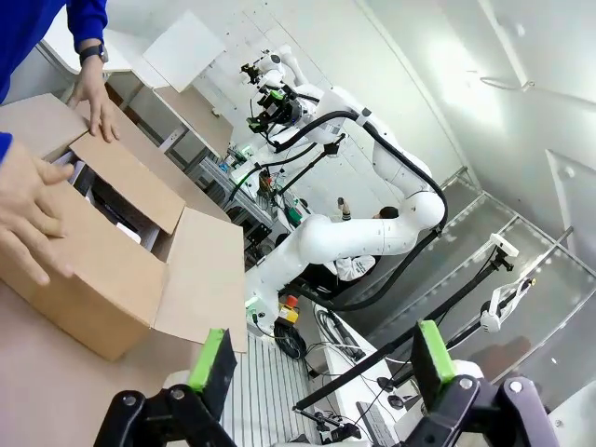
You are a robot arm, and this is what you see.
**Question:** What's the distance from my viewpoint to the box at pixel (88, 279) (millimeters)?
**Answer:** 318

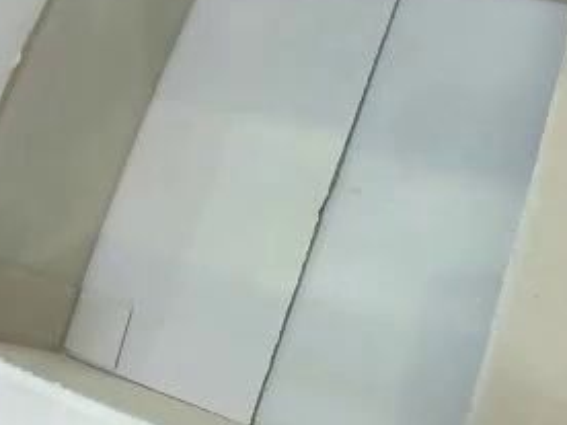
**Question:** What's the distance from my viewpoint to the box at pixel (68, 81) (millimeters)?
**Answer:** 359

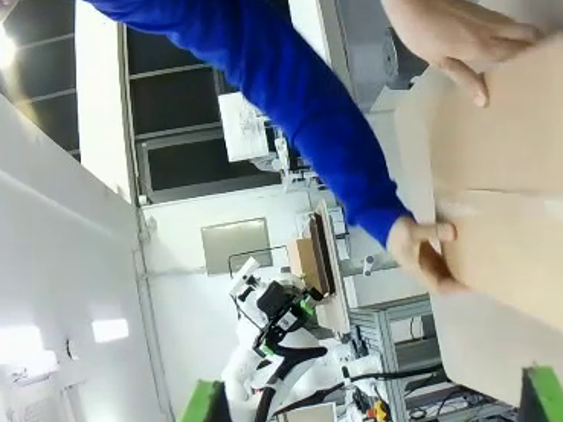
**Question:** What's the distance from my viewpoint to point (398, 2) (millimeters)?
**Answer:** 509

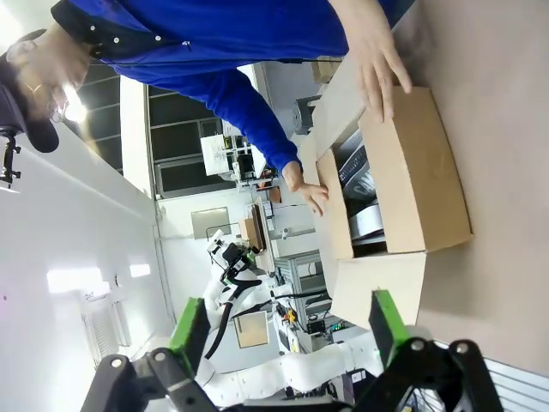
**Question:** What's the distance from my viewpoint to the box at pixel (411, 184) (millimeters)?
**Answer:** 390

